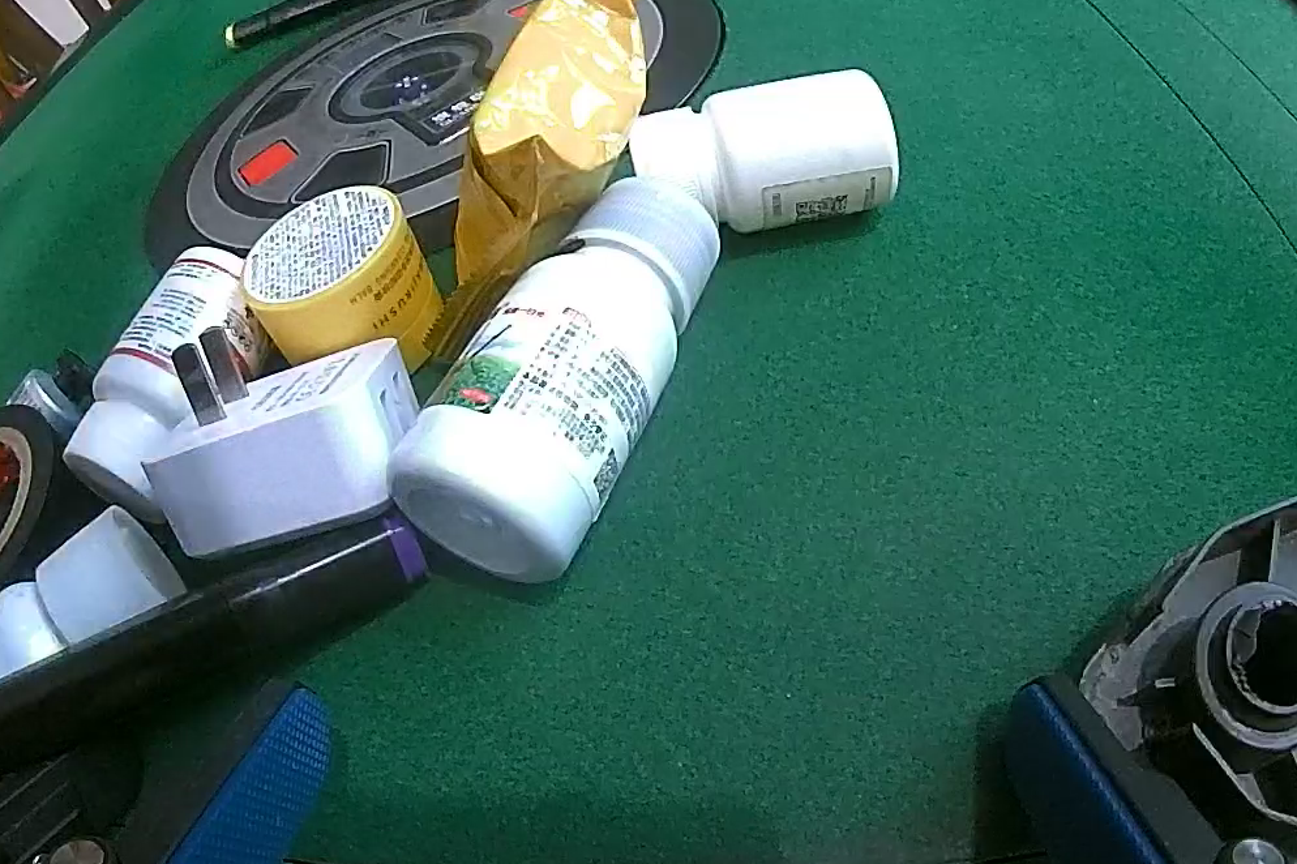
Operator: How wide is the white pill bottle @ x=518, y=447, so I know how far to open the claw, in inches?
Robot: roughly 1.2 in
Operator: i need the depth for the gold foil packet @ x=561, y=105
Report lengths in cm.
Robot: roughly 13.0 cm
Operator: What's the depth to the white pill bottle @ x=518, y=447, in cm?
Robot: roughly 11.3 cm
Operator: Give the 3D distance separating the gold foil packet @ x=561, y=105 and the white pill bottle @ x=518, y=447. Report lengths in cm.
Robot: roughly 6.2 cm
